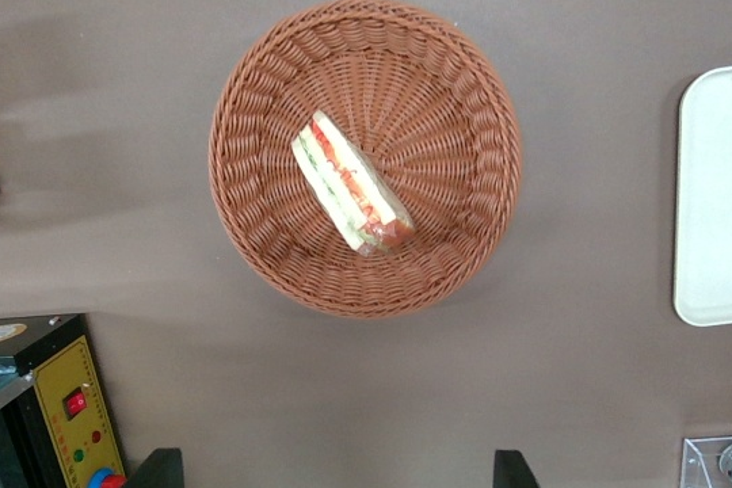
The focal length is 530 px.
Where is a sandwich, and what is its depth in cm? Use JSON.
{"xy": [350, 183], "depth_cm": 45.8}
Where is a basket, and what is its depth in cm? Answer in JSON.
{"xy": [460, 118], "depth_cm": 51.3}
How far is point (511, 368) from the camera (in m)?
0.611
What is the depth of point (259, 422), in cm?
64.8
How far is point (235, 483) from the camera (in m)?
0.679
